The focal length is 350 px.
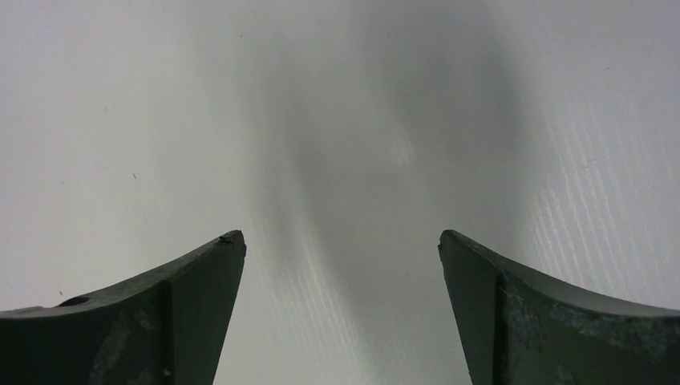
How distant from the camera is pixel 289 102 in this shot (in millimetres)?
196

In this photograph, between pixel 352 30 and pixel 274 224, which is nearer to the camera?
pixel 352 30

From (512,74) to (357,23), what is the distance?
0.082 meters

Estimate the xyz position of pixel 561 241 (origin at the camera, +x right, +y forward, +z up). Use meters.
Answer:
(0.109, 0.171, -0.023)

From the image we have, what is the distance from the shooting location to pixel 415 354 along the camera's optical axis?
0.648 feet

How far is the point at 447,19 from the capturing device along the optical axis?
0.561 ft

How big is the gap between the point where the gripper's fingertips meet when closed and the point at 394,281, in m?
0.062

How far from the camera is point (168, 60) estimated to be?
0.696 ft

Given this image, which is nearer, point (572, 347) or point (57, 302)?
point (572, 347)

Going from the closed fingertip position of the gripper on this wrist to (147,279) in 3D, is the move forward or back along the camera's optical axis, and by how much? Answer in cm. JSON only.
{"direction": "back", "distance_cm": 5.8}

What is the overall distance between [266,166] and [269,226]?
0.036 metres

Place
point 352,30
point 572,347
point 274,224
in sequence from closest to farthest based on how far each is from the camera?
point 572,347
point 352,30
point 274,224

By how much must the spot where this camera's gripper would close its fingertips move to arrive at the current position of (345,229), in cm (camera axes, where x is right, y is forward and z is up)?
(0.2, 4.9, -0.1)

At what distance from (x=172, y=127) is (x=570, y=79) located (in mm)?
222

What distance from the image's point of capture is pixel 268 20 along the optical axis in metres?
0.193

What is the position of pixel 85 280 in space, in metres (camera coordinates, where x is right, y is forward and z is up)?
(-0.190, 0.253, -0.062)

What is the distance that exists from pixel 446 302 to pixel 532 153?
3.52 inches

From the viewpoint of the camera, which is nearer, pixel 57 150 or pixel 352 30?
pixel 352 30

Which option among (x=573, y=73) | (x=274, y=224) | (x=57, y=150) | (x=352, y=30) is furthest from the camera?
(x=57, y=150)

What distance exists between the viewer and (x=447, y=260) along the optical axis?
140mm

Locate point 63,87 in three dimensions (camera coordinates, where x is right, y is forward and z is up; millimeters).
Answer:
(-191, 235, 75)

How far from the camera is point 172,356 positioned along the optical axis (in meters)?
0.088

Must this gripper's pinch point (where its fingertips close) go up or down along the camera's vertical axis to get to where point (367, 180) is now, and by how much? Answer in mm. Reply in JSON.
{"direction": "up", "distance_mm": 27}

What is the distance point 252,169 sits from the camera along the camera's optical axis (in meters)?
0.208

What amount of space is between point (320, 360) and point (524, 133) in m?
0.173

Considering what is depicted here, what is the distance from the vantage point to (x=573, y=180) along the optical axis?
0.166 metres

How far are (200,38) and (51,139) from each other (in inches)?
5.47
